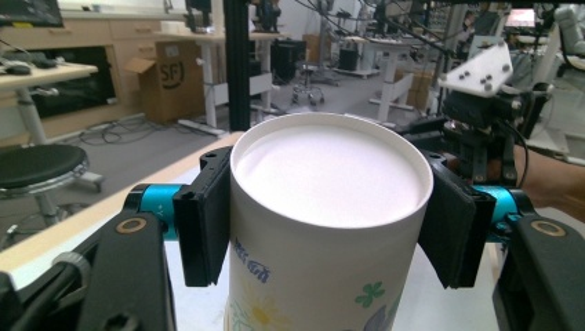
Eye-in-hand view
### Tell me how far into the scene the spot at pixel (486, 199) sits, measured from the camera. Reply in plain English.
It's 0.07 m away.

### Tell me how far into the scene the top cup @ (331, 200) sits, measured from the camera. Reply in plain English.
It's 0.08 m away.

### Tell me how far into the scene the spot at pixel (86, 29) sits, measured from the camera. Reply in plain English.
It's 2.20 m away.

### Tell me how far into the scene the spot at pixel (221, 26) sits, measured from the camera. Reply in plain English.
It's 2.16 m away.

